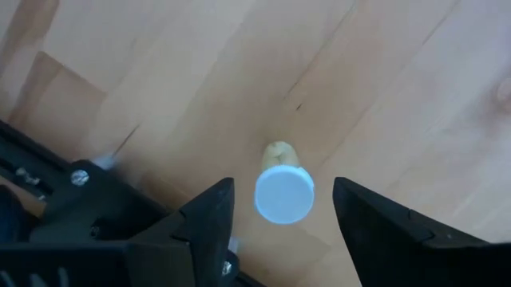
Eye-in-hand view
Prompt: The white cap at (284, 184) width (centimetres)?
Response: approximately 2.4 centimetres

